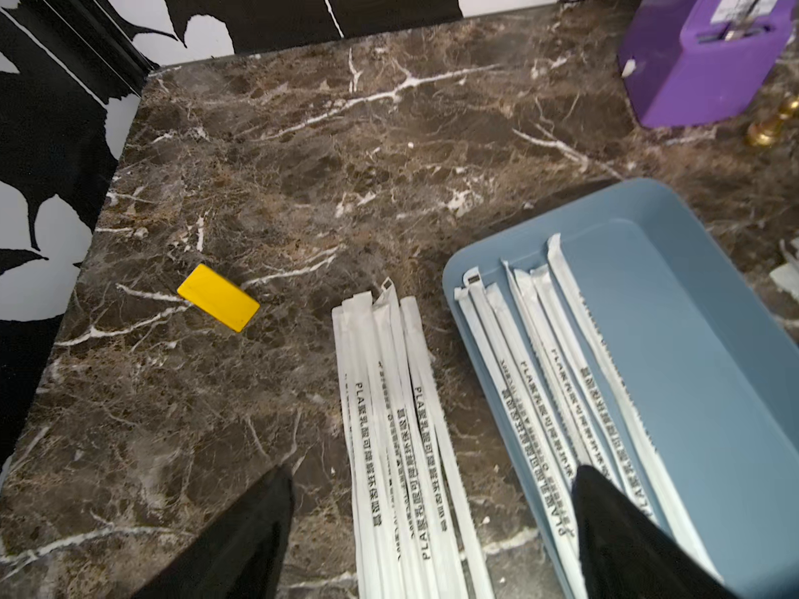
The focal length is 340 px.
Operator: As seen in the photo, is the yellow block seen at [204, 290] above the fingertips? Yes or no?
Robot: Yes
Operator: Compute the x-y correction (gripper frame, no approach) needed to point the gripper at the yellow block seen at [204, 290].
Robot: Left: 18.6 centimetres, down: 4.0 centimetres
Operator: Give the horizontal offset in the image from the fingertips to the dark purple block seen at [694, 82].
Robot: Right: 22.8 centimetres
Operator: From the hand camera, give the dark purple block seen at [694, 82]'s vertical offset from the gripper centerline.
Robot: Up: 10.7 centimetres
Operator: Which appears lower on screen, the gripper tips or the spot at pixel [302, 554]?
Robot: The spot at pixel [302, 554]
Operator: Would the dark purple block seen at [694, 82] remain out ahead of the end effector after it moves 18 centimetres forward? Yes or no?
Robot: Yes
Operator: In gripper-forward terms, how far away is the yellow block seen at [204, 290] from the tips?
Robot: 19.2 centimetres
